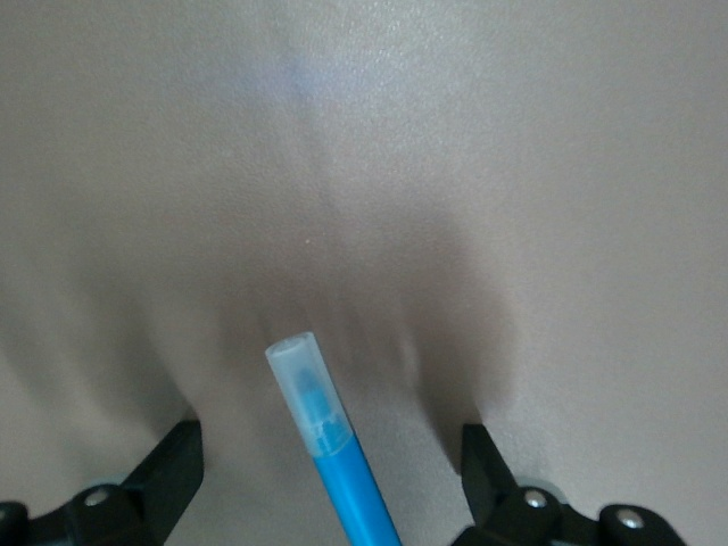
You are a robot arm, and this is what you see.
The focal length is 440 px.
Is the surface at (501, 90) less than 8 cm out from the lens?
Nope.
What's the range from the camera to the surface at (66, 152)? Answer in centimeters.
Its depth is about 12.8 cm.
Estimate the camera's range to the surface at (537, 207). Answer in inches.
The depth is 5.2 in.
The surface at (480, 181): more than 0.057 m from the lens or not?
Yep.
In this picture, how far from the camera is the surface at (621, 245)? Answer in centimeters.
It's about 13.6 cm away.
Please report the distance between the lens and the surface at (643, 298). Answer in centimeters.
That's 13.9 cm.
